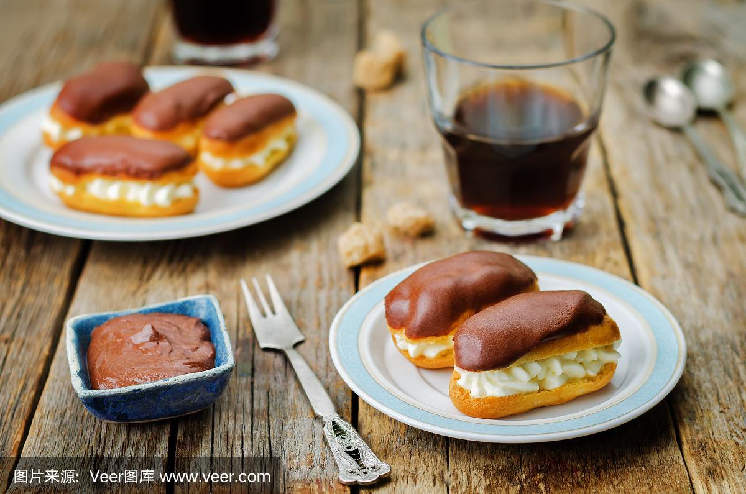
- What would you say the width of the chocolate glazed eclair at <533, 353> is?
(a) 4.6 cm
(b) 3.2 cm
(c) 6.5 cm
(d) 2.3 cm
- a
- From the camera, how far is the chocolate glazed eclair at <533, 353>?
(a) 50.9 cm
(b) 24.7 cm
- a
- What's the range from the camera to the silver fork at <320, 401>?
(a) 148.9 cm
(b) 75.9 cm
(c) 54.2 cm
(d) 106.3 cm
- c
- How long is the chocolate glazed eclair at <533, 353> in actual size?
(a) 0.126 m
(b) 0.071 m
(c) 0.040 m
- b
